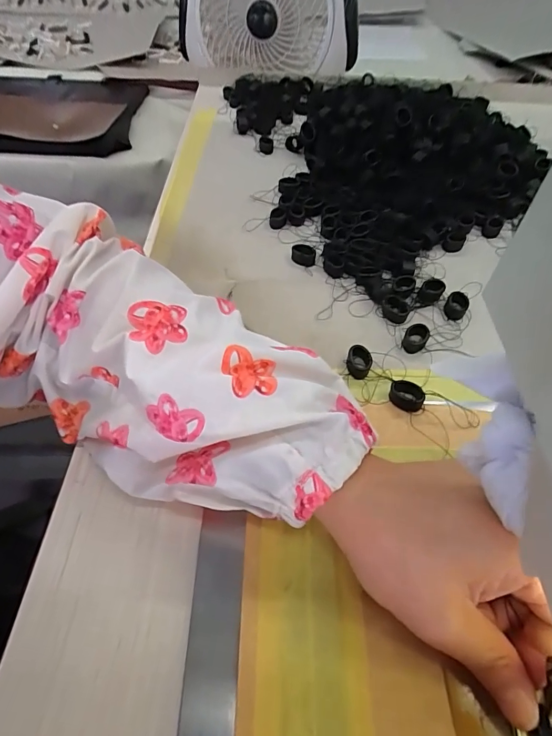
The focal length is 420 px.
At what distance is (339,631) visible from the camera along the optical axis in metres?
0.180

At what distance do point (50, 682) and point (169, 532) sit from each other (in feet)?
0.233

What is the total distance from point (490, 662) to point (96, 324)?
0.220 metres

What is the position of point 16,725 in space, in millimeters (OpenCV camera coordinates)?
(-100, 138, 161)

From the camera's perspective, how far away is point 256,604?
0.606 ft

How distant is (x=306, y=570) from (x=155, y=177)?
22.32 inches

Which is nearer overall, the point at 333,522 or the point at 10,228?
the point at 333,522

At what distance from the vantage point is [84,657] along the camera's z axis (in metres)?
0.173

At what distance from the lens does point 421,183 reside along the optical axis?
376mm

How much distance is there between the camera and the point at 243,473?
0.570ft

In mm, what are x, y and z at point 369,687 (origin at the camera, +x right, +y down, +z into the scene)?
(38, 129, 168)

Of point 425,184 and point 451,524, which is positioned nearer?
point 451,524

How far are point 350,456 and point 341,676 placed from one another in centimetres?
8.9

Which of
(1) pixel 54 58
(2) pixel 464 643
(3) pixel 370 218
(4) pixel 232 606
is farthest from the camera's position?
(1) pixel 54 58

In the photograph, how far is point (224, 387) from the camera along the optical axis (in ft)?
0.577

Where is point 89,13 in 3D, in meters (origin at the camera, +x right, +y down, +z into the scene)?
(-0.453, -0.858, 1.007)

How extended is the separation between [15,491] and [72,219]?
11.28 inches

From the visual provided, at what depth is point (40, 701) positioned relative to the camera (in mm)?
165

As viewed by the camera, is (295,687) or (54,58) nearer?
(295,687)

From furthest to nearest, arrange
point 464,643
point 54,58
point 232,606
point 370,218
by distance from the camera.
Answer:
point 54,58, point 370,218, point 232,606, point 464,643

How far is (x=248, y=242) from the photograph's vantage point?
348 millimetres

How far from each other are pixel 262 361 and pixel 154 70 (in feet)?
2.915

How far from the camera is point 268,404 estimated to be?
17.8 centimetres
